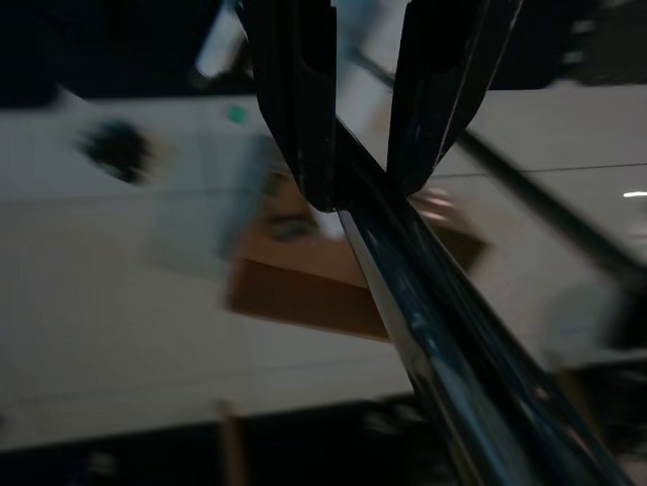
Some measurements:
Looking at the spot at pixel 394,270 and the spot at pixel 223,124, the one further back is the spot at pixel 223,124.
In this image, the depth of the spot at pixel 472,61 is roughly 6.6 cm.
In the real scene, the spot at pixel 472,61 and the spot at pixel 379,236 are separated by 3.8 cm, point to point.
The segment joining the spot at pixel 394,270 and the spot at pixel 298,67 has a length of 4.3 cm.
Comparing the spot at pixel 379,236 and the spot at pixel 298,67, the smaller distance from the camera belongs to the spot at pixel 298,67.
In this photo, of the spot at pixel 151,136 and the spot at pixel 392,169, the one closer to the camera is the spot at pixel 392,169.
